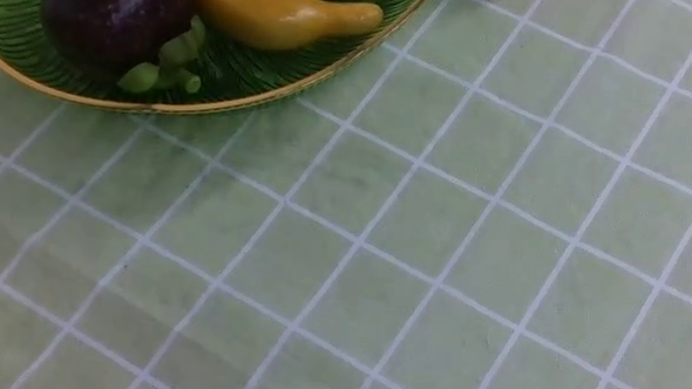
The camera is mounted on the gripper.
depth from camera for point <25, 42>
487 mm.

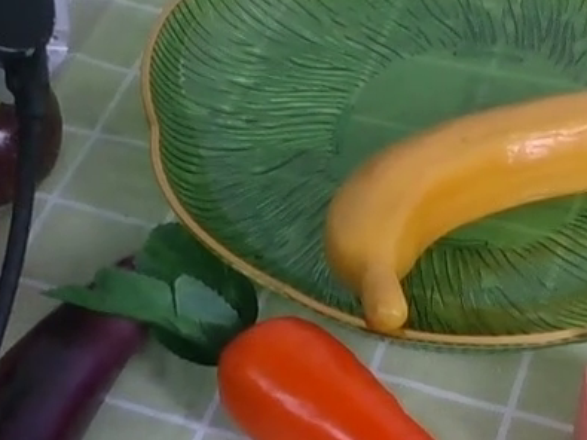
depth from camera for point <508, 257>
502 mm.

